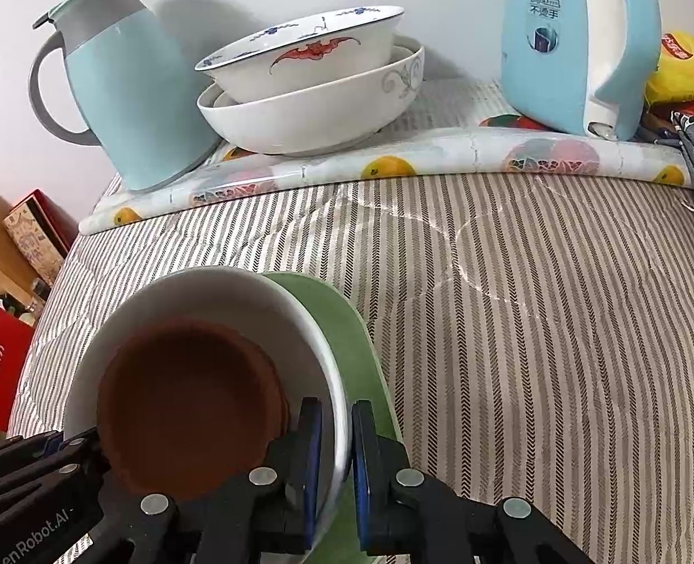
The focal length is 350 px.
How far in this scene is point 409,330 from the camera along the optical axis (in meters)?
0.179

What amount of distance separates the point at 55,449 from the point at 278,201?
0.220 meters

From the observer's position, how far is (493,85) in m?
0.318

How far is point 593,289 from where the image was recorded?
0.553 ft

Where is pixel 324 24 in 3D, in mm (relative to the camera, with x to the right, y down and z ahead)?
(-20, -272, 292)

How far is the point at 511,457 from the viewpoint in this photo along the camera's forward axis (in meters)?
0.131

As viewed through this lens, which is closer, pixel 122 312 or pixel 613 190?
pixel 122 312

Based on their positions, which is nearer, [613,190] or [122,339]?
[122,339]

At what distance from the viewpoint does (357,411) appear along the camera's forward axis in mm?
98

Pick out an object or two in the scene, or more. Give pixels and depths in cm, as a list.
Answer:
- green plate [347,331]: 13.3 cm
- brown bowl [188,405]: 11.4 cm

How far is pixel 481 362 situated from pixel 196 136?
0.327 meters

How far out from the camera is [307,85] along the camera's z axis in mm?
211

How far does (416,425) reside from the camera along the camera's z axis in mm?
150

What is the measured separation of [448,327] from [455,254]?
0.049 metres

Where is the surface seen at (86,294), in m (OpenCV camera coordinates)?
(-0.244, 0.005, 0.262)

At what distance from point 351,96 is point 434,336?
15.6 cm

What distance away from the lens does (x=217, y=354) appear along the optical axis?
4.70 inches

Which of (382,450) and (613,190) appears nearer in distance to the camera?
(382,450)
